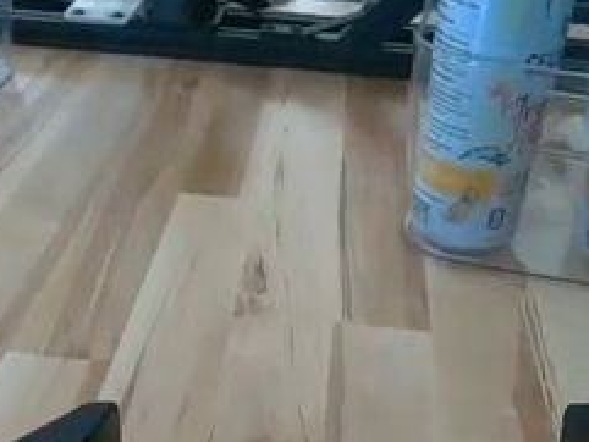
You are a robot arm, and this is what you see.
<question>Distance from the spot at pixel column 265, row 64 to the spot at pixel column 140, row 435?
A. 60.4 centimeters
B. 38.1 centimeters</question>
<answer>B.</answer>
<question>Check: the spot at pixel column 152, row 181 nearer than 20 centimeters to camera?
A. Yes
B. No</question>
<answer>B.</answer>
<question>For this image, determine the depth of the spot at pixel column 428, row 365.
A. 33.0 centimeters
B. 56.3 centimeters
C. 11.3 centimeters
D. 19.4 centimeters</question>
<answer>A.</answer>
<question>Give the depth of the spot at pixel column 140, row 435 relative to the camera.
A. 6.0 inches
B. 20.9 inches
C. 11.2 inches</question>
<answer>C.</answer>
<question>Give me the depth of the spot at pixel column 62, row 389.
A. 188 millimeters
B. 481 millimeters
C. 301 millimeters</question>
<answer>C.</answer>
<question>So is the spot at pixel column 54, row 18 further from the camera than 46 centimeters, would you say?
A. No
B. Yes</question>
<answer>B.</answer>
